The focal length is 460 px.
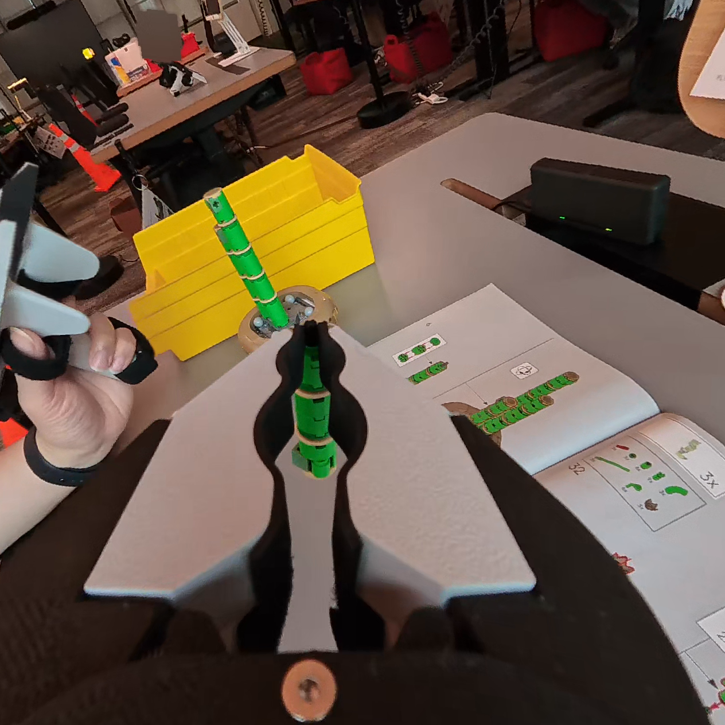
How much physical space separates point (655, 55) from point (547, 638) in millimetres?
2550

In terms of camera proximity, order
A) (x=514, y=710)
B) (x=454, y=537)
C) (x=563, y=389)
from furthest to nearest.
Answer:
(x=563, y=389)
(x=454, y=537)
(x=514, y=710)

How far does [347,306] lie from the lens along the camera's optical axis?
0.518 meters

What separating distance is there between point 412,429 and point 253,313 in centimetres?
40.0

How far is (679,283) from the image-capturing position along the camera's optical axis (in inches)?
15.74

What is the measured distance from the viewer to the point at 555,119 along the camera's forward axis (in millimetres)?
2369

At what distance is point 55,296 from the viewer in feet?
0.968

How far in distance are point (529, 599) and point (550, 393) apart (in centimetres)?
30.3

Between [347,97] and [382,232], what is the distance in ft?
13.001

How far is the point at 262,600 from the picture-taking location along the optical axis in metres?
0.301

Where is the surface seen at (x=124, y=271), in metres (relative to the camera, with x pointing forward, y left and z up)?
(2.792, 1.530, 0.580)

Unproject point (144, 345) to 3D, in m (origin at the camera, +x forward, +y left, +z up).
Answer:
(0.333, 0.166, 0.013)

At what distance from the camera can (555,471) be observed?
307 millimetres

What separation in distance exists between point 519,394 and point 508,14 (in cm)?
442.7

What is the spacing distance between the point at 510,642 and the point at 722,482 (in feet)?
0.916

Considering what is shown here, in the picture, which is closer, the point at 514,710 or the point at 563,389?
the point at 514,710

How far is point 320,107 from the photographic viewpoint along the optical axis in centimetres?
400.9

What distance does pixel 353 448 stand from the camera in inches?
3.91

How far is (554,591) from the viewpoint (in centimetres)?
6.6

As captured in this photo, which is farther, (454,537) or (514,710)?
(454,537)

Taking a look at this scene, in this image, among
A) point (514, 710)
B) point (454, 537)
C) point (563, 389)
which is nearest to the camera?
point (514, 710)

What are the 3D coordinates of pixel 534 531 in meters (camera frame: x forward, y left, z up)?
(0.075, -0.026, -0.026)
